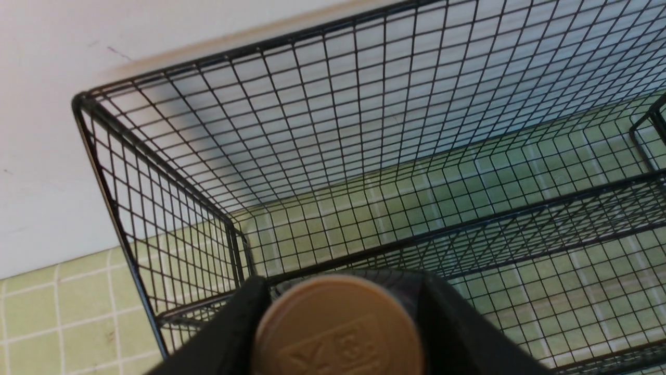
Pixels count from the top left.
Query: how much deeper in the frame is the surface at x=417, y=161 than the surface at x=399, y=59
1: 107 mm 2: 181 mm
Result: 2
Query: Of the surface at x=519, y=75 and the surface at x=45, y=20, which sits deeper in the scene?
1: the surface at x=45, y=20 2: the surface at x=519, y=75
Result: 2
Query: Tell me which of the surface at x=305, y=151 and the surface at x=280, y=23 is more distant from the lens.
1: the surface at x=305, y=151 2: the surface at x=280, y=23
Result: 1
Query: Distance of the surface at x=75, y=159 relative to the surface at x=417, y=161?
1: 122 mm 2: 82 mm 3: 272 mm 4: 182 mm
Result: 3
